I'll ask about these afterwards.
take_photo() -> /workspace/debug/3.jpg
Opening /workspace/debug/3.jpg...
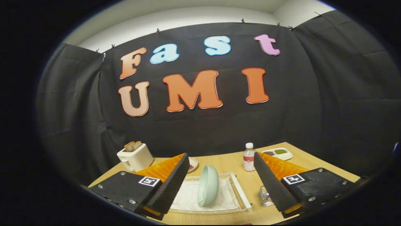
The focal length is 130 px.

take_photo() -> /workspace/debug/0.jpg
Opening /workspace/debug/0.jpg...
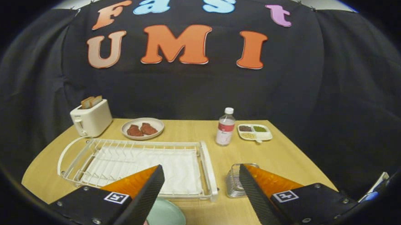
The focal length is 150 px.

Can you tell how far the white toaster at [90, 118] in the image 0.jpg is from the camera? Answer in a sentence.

It's 519 mm away.

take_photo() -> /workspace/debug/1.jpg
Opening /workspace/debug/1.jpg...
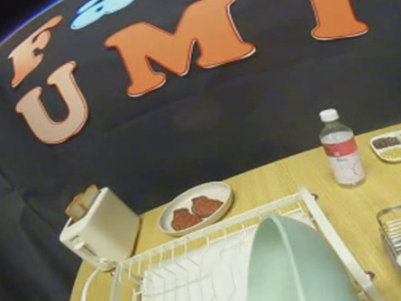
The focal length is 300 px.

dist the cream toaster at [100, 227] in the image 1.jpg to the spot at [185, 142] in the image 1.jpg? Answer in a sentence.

They're about 377 mm apart.

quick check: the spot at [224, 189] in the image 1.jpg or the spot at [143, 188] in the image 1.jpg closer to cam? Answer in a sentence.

The spot at [224, 189] in the image 1.jpg is nearer the lens.

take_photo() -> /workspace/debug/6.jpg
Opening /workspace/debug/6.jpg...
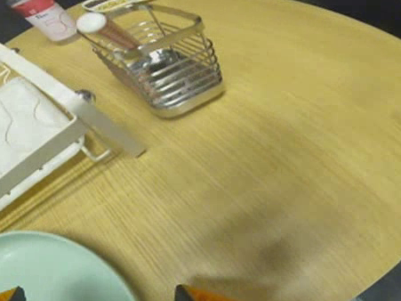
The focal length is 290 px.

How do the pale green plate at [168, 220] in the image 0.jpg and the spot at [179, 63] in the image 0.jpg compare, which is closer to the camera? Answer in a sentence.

I'd say the pale green plate at [168, 220] in the image 0.jpg.

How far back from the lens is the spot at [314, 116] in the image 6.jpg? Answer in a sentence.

It's 242 mm away.

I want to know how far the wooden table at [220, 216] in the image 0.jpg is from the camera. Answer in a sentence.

I'd estimate 273 mm.

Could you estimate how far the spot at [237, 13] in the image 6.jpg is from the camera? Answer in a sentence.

Its depth is about 336 mm.

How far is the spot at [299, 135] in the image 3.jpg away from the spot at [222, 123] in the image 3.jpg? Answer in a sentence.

I get 596 mm.

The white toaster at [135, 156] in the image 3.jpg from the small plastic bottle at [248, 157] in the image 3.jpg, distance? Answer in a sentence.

It's about 563 mm.

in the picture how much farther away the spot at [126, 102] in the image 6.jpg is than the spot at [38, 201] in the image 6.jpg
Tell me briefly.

Around 45 mm deeper.

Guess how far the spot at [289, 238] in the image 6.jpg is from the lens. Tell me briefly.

Roughly 194 mm from the viewpoint.

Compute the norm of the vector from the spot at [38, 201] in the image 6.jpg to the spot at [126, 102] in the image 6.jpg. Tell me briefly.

Close to 145 mm.

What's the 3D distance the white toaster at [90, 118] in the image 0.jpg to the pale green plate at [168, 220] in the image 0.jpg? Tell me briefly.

Best guess: 550 mm.

